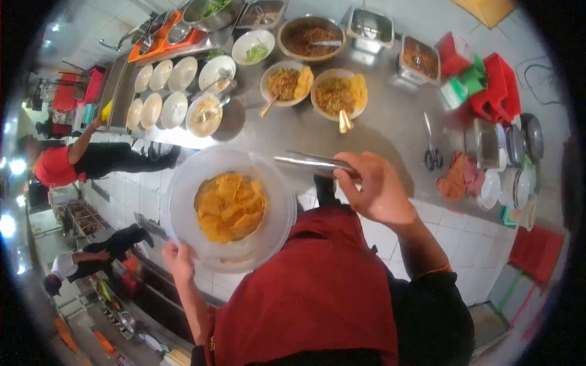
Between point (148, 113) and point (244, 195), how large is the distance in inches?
25.13

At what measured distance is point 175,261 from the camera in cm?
32.2

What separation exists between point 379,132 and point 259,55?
504mm

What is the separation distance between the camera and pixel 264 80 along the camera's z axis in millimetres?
537

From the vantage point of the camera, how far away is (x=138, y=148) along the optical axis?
5.698ft

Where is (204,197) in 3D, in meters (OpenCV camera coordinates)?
(-0.269, 0.044, 0.556)

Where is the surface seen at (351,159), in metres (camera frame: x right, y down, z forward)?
(0.094, -0.037, 0.271)

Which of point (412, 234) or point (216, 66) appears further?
point (216, 66)

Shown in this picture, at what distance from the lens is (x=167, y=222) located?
350 millimetres

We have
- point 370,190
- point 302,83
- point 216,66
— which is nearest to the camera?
point 370,190

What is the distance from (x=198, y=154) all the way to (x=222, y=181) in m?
0.122

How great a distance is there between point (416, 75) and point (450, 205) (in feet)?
1.575

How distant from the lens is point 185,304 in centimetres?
31.4

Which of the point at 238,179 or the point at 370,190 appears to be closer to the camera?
the point at 370,190

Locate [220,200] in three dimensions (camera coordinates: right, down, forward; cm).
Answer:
(-22.5, 5.6, 59.2)

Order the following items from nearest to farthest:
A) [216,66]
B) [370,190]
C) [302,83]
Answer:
[370,190] → [302,83] → [216,66]

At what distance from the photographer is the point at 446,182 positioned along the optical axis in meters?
0.500

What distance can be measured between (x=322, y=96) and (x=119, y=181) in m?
2.907

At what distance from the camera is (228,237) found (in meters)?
0.559

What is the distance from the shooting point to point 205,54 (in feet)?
1.954

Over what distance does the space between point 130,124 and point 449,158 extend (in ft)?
4.777

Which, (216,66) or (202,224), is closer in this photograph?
(202,224)

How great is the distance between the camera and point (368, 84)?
525 millimetres
